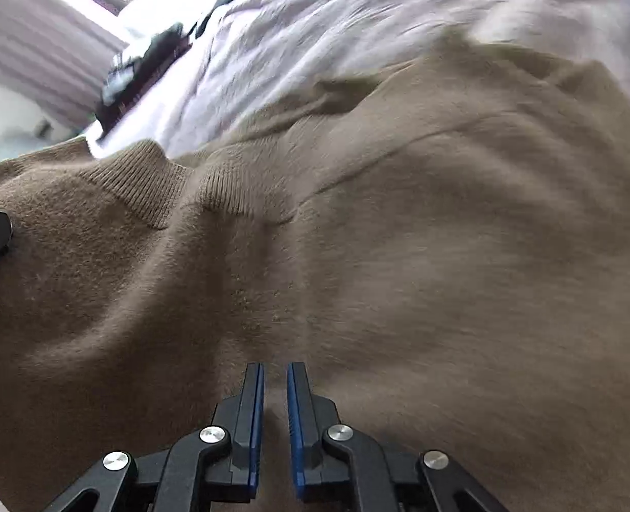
Input: What is the Euclidean distance between the spot at column 426, row 274 and the spot at column 377, row 339, in centimeters?
Output: 3.2 centimeters.
Input: Point to a brown knit sweater, then give the depth in centimeters.
Output: column 382, row 232, 14.1 centimeters
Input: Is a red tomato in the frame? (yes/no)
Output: No.
